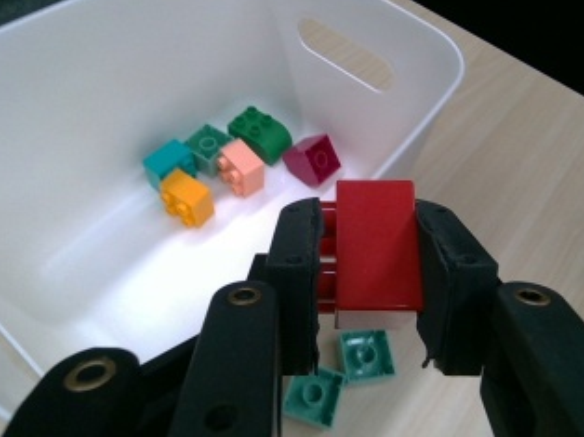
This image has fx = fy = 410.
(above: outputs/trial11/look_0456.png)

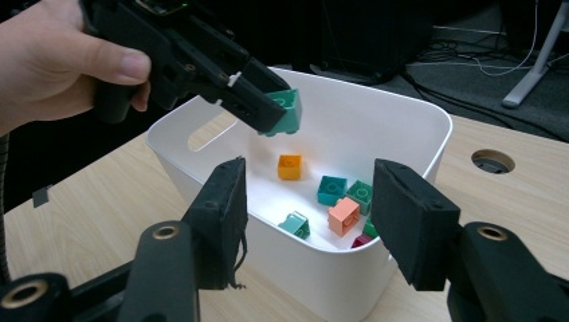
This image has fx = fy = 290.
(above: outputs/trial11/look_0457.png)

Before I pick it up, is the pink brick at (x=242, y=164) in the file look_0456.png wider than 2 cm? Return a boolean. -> true
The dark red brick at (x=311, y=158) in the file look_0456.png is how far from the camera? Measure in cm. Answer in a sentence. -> The depth is 32.1 cm.
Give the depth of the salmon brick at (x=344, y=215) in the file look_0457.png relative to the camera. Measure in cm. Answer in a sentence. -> Its depth is about 32.4 cm.
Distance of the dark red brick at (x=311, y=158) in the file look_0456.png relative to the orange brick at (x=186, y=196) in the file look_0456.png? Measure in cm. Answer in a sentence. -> I'd say 9.9 cm.
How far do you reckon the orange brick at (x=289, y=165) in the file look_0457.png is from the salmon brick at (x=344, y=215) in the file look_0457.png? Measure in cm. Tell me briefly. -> Straight line: 11.6 cm.
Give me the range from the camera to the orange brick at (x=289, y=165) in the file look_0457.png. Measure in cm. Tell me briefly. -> 40.8 cm.
